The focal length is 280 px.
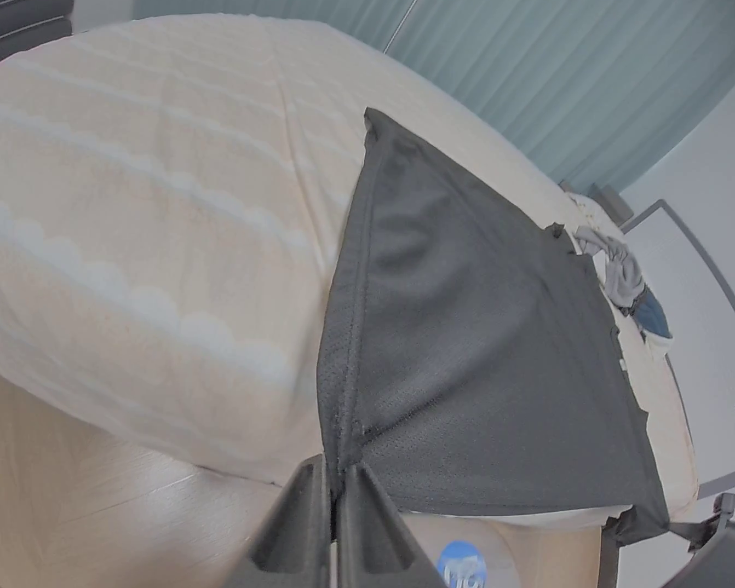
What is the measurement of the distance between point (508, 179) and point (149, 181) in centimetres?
66.3

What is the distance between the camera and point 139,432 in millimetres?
141

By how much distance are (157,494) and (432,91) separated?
130.6 cm

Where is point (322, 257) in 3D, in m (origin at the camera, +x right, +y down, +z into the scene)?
(-0.027, -0.022, 0.168)

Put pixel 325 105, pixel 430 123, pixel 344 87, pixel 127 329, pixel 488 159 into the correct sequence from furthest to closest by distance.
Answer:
pixel 488 159 > pixel 430 123 > pixel 344 87 > pixel 325 105 > pixel 127 329

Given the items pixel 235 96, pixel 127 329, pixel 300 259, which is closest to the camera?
pixel 127 329

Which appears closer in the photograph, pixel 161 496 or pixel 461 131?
pixel 161 496

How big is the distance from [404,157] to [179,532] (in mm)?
623

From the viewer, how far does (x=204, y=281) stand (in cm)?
12.2

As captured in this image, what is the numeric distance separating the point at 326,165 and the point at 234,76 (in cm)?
18.2

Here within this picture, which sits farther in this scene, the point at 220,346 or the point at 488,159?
the point at 488,159

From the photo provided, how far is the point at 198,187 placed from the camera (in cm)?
14.7

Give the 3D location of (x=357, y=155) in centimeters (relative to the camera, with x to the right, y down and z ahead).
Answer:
(-0.8, -13.7, 26.8)

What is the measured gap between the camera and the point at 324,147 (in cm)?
24.7

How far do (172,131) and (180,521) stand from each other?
1.749ft

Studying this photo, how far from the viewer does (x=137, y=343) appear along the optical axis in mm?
101

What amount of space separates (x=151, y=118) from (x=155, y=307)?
16.4 cm

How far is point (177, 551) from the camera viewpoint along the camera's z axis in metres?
0.28

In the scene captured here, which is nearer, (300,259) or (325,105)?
(300,259)

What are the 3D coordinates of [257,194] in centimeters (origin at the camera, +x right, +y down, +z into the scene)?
(-6.9, -6.5, 16.9)

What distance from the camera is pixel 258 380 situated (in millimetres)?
119

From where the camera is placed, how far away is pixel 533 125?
139.8 centimetres

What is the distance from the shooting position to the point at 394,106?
0.46 meters
